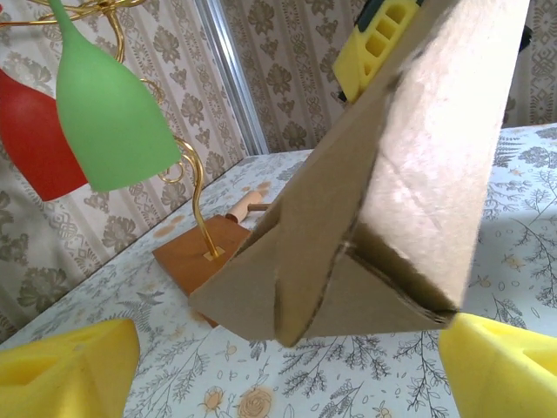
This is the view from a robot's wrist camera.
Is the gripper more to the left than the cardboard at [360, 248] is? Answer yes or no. Yes
